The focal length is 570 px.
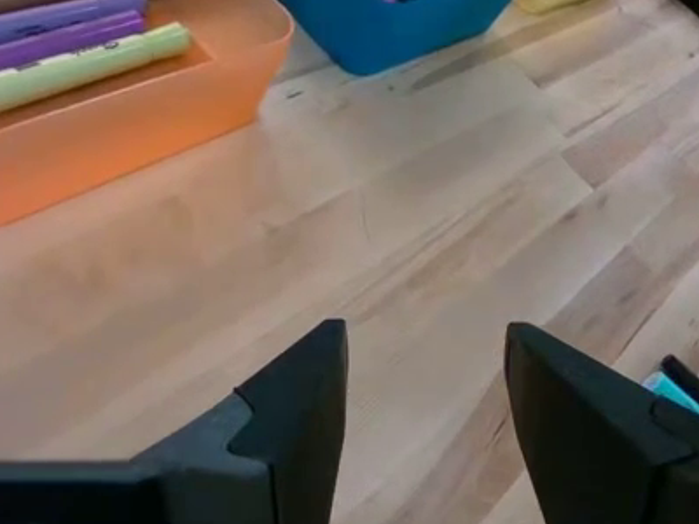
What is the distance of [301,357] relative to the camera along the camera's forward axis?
8.8 centimetres

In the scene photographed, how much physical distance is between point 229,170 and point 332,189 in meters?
0.060

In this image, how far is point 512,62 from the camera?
0.462 m

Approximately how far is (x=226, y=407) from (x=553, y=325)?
0.297m

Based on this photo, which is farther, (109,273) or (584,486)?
(109,273)

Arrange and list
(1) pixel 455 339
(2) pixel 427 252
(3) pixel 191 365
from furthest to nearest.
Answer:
(2) pixel 427 252
(1) pixel 455 339
(3) pixel 191 365

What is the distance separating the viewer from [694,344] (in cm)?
35.9

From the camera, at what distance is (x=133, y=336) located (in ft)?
0.855

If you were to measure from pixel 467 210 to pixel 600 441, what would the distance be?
299 millimetres

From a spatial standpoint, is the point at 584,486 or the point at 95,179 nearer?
the point at 584,486

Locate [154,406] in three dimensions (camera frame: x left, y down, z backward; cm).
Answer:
(8.3, 6.2, -24.8)

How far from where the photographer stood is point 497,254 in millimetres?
349

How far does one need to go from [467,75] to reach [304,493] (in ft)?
1.353

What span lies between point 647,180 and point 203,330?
360 mm

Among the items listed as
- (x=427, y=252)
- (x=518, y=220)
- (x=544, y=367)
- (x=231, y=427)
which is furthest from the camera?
(x=518, y=220)

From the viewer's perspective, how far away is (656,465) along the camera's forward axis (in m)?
0.058

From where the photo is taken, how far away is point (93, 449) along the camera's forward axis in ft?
0.764

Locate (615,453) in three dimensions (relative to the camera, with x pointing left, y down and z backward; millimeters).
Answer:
(-32, 23, -66)

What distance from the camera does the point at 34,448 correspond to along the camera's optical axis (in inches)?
8.97

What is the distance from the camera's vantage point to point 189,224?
298 millimetres

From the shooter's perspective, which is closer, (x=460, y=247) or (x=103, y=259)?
(x=103, y=259)

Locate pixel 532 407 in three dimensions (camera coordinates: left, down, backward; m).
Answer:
(-0.030, 0.024, -0.091)

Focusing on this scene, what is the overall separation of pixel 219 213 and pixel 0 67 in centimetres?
13.1
